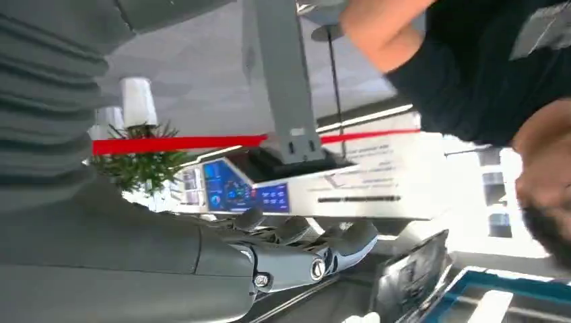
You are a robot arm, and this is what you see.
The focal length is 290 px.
(1) In this picture, how far from the camera is the spot at (494, 128)?
[A] 16 in
[B] 23 in
Solution: B
(2) Am I right that the spot at (397, 226) is closer to the camera than the spot at (515, 68), or not?
[A] Yes
[B] No
Solution: B
(3) Which is the far one, the spot at (526, 124) or the spot at (361, 179)?
[A] the spot at (526, 124)
[B] the spot at (361, 179)
Solution: B
(4) Give the 3D distance separating the spot at (291, 110) and the spot at (526, 124).
[A] 17 in
[B] 31 in
[C] 57 in
[D] 105 in
Solution: B
